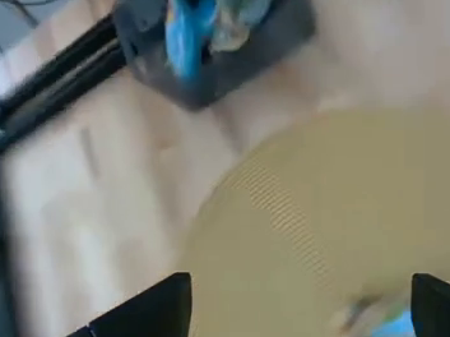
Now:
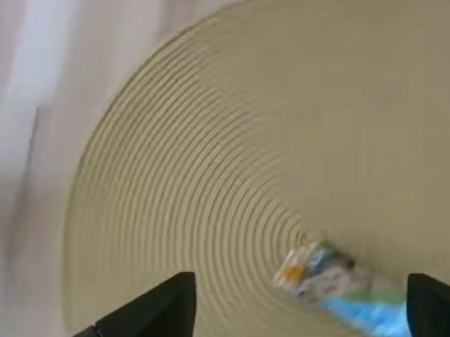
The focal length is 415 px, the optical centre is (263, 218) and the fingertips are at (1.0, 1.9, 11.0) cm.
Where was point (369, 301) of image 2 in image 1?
[390, 320]
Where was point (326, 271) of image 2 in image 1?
[362, 313]
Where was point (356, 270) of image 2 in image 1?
[381, 302]
